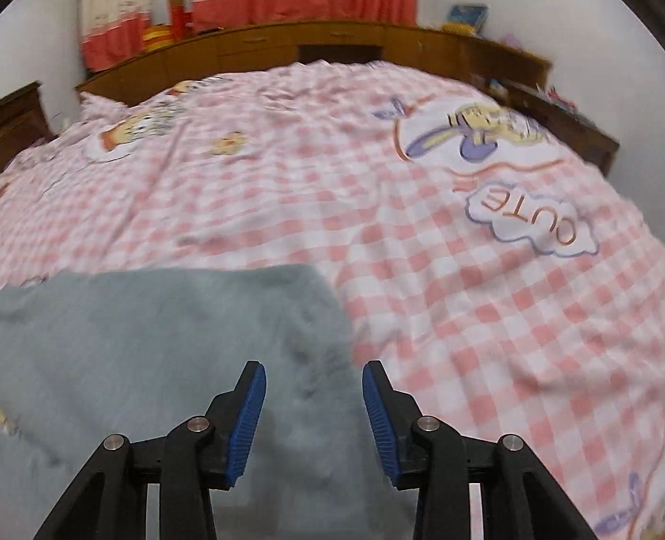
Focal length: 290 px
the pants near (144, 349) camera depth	7 inches
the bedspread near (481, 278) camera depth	8 inches
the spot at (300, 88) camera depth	21 inches
